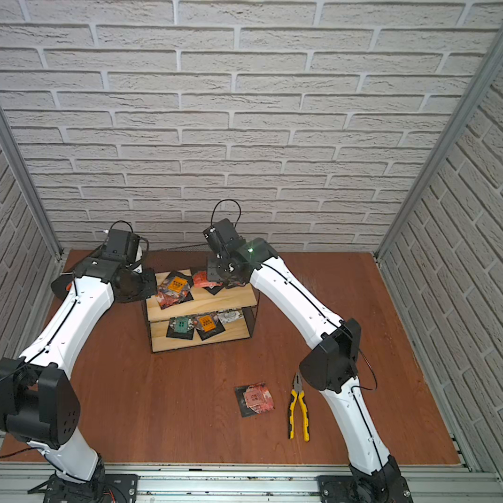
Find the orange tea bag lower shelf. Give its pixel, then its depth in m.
(207, 326), 1.001 m
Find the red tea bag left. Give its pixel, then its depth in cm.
(165, 300), 88.3 cm
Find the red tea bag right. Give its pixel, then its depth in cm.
(254, 398), 88.4 cm
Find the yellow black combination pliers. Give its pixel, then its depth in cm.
(297, 393), 89.2 cm
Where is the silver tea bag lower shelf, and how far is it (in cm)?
(225, 316), 102.9 cm
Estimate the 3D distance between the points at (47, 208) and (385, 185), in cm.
108.5
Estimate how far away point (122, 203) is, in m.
1.11
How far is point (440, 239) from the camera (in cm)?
96.0
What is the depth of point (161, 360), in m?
0.96
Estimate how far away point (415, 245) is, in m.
1.08
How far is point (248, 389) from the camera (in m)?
0.91
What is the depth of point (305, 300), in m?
0.61
